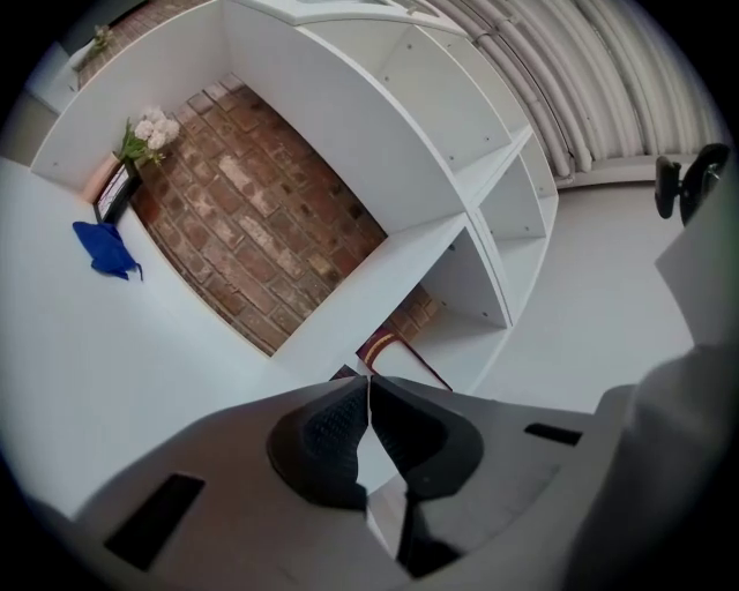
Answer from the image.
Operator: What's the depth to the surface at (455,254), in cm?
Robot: 27.8 cm.
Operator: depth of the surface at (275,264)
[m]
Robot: 0.404 m.
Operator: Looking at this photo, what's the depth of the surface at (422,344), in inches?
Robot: 17.7 in.
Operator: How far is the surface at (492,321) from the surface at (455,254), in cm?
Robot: 18.7 cm.
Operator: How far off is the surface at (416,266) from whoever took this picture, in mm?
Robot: 202 mm.
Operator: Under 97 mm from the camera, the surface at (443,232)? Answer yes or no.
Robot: No.
